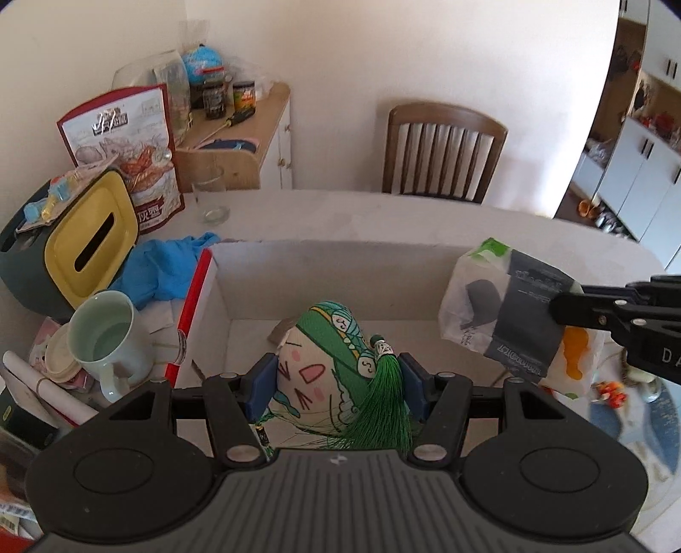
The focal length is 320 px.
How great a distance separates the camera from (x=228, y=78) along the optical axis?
75.7 cm

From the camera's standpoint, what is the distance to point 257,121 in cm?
71.1

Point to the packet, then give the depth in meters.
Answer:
[507, 315], 0.169 meters

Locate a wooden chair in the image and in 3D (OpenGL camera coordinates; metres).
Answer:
[443, 149], at (0.386, 0.489, -1.047)

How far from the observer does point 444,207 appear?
52.4 centimetres

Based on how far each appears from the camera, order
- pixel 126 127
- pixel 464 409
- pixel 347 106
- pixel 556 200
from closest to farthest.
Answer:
pixel 464 409
pixel 126 127
pixel 347 106
pixel 556 200

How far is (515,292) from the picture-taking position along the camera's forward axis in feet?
0.55

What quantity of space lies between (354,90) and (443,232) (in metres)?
0.75

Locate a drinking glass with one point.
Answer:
[209,198]

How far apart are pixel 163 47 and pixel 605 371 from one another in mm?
1217

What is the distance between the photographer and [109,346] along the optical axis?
28.4cm

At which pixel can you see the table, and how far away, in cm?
(383, 217), 49.1 cm

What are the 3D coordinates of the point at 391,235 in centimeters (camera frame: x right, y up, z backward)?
(8.0, 7.1, -46.4)

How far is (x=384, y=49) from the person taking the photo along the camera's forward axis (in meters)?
0.83

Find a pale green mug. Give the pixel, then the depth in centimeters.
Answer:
(107, 336), 28.4 centimeters

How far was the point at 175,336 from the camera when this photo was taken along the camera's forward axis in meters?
0.33

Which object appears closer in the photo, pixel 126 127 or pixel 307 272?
pixel 307 272

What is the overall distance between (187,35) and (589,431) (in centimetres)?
117.7

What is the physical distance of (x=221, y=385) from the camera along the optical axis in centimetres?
9.1

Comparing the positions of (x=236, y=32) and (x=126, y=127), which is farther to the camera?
(x=236, y=32)

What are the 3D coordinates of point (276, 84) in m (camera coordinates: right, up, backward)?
(-0.203, 0.662, -0.896)

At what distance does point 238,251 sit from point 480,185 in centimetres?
111.2

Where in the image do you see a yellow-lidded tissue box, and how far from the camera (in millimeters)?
(85, 247), 289 millimeters
